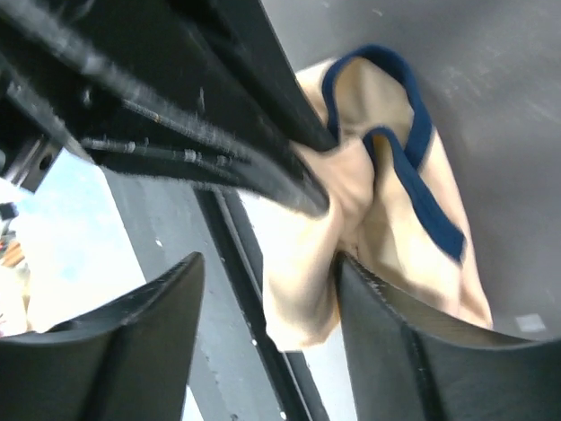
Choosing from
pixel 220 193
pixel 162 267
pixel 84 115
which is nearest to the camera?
pixel 84 115

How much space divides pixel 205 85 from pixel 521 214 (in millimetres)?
104

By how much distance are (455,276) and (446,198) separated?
2.5 centimetres

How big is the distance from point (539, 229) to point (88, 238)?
0.40m

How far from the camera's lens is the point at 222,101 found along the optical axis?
0.262 feet

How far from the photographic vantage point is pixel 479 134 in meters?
0.11

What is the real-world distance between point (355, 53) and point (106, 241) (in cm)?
30.9

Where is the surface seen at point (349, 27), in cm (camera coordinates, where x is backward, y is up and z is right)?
(-13.1, 6.8, 2.6)

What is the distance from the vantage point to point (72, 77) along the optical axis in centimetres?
7.8

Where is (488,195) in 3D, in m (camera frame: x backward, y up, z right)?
(-0.116, 0.005, 0.069)

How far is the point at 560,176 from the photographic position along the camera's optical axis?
0.10 m

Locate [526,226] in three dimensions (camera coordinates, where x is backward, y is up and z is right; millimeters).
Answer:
(-111, -5, 78)

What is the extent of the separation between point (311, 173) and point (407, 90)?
1.83 inches

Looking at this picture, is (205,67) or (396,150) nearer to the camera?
(205,67)

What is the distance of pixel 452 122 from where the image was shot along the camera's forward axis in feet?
0.38

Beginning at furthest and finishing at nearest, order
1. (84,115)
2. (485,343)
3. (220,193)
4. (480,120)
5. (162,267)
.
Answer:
(162,267)
(220,193)
(480,120)
(84,115)
(485,343)

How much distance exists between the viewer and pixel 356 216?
0.13 metres

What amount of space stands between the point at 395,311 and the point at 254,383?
190 millimetres

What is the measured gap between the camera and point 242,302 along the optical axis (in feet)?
0.76

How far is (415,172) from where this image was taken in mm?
113

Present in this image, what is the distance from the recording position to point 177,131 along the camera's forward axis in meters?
0.10

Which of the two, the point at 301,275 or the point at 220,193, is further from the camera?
the point at 220,193

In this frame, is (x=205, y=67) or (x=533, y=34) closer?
(x=205, y=67)
